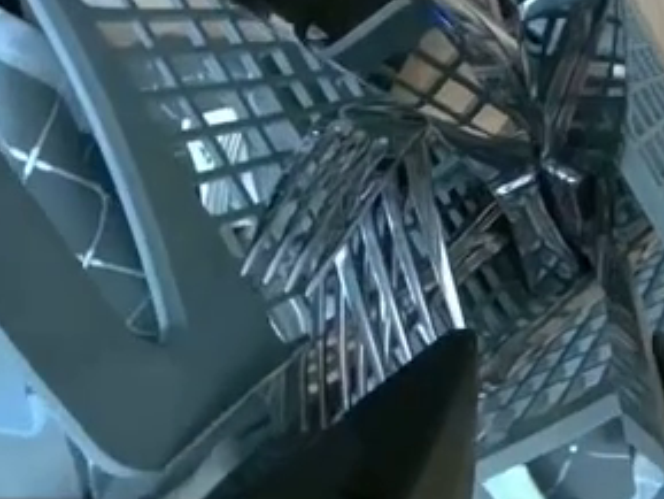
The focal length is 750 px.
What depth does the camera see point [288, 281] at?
17 centimetres from the camera.
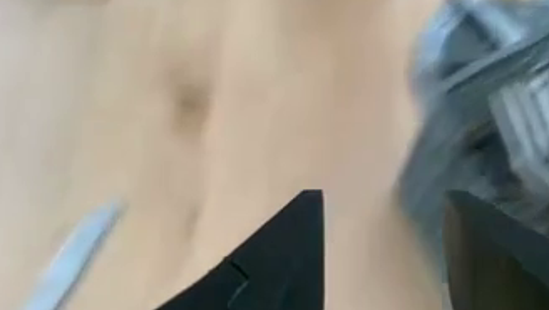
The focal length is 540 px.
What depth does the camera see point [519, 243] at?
8 centimetres from the camera.
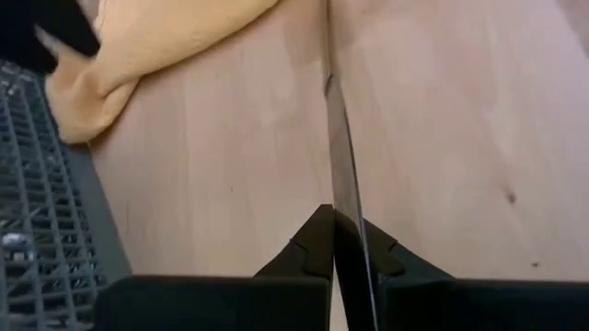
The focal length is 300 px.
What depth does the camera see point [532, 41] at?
15 centimetres from the camera.
